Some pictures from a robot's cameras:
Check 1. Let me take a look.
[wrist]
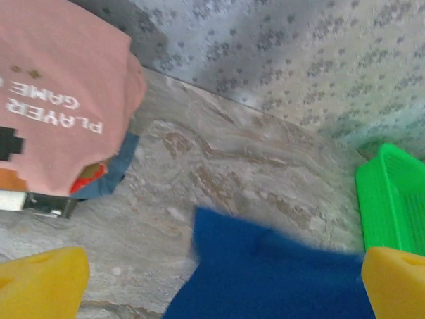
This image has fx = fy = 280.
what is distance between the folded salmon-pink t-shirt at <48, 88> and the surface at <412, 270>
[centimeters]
29.9 cm
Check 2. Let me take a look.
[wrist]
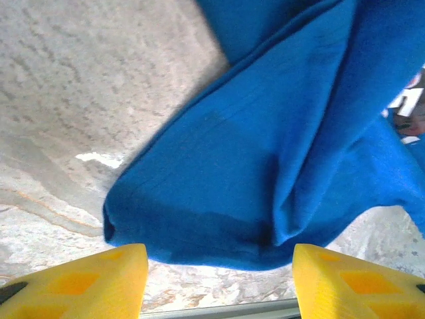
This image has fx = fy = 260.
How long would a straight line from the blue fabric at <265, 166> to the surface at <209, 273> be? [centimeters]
10.7 cm
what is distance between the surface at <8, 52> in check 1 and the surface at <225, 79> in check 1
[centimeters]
34.6 cm
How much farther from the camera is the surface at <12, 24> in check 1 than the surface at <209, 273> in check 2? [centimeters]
4.4 cm
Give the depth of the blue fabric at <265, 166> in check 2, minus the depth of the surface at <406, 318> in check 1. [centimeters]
9.4 cm
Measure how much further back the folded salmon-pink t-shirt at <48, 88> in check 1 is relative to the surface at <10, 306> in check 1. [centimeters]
19.9 cm
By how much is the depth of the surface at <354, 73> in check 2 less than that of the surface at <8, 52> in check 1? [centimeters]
11.7 cm
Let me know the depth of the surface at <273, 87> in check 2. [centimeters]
13.2 cm
